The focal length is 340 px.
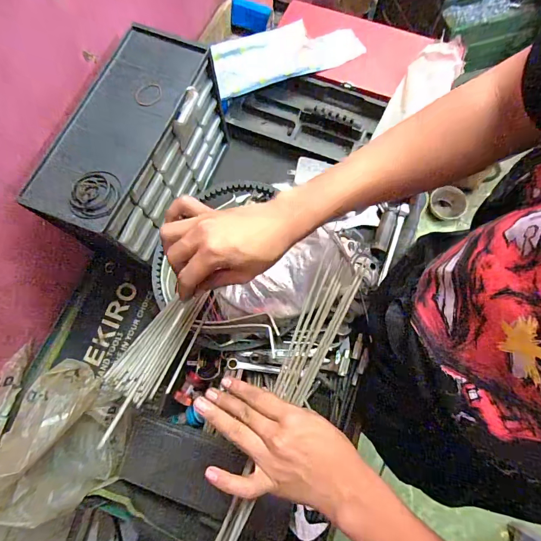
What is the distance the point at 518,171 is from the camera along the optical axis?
309 millimetres

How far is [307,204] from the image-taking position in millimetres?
356

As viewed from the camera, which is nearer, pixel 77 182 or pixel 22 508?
pixel 77 182

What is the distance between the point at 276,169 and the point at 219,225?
0.368m

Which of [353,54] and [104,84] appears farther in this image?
[353,54]

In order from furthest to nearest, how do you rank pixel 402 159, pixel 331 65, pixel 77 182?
pixel 331 65 > pixel 77 182 > pixel 402 159

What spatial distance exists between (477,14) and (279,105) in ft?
2.622

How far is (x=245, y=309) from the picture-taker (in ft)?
1.658

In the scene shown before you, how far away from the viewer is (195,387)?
53.1 centimetres

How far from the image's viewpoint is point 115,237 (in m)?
0.443

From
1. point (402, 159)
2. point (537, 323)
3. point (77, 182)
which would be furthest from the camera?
point (77, 182)

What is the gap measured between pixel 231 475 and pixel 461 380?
0.218 m

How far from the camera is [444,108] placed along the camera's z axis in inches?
12.85

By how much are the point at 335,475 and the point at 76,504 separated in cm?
36.9

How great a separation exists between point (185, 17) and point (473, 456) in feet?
2.838

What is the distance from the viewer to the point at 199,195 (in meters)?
0.625

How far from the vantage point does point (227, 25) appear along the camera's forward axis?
0.720m

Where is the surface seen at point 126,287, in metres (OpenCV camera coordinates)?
(-0.247, 0.030, 0.589)

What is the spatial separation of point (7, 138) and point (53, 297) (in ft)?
0.763

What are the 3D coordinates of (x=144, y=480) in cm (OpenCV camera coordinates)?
(-17.8, 29.6, 48.6)

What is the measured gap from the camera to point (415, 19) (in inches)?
42.30

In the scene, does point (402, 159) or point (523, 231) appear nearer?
point (523, 231)

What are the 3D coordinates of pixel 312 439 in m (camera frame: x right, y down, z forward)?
(0.040, 0.160, 0.326)
